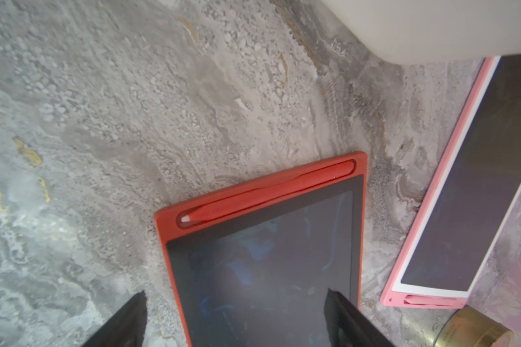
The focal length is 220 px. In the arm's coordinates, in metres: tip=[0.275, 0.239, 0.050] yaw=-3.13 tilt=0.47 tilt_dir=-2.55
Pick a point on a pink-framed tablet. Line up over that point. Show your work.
Pink-framed tablet: pixel (484, 164)
Where the gripper would land: (213, 264)
Offset right in the image ≈ 0.287 m
Offset up in the image ≈ 0.042 m
Image right, in the arm's axes = (cos(yaw), sin(yaw)) = (cos(-3.13), sin(-3.13)) = (-1.000, -0.012)
Image up, in the arm's axes = (-sin(yaw), cos(yaw)) = (0.012, -1.000)
Move = offset right · image right + offset up · image up = 0.287 · (-1.000, -0.012) + 0.042 · (0.012, -1.000) = (-0.286, -0.045) m
Goal = tip + move = (0.275, 0.239) + (-0.286, -0.045) = (-0.011, 0.194) m
Distance to move = √((-0.286)² + (-0.045)²) = 0.290 m
Already lined up (within 0.02 m)? 0.290 ≥ 0.02, so no
